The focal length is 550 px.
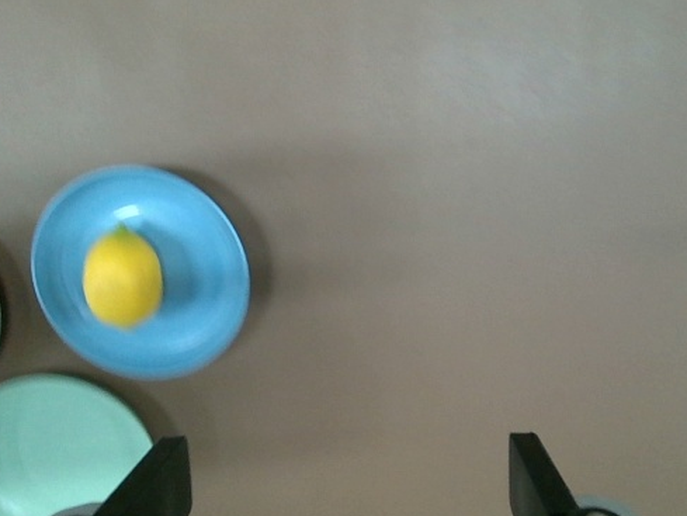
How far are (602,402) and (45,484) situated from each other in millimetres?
579

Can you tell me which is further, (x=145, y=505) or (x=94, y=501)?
(x=94, y=501)

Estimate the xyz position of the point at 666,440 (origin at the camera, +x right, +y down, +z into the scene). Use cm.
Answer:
(33.6, 19.1, 54.2)

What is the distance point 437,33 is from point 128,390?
0.457m

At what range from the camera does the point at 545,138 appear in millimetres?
478

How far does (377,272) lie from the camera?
20.51 inches

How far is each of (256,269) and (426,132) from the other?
0.672ft

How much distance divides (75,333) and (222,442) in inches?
7.09

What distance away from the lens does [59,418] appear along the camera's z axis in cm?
57.0

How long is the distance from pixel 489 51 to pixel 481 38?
1.3 cm

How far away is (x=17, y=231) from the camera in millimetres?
537

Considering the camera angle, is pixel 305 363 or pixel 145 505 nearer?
pixel 145 505

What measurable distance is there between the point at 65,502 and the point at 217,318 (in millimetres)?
270

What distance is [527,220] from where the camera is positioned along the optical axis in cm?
49.8

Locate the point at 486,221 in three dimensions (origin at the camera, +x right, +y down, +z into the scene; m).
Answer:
(0.135, -0.034, 0.501)

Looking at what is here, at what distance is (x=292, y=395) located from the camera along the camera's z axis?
0.559 metres

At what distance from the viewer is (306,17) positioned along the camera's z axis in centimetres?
47.0

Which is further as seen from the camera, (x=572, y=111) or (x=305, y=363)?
(x=305, y=363)

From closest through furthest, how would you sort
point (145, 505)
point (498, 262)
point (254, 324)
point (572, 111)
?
point (145, 505) < point (572, 111) < point (498, 262) < point (254, 324)

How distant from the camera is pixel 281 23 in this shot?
47.3 centimetres

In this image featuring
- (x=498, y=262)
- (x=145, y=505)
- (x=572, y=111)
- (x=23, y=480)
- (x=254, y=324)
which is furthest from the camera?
(x=23, y=480)

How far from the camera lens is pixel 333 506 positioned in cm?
58.7

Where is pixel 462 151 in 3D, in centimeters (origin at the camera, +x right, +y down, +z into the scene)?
(10.9, -9.7, 48.7)
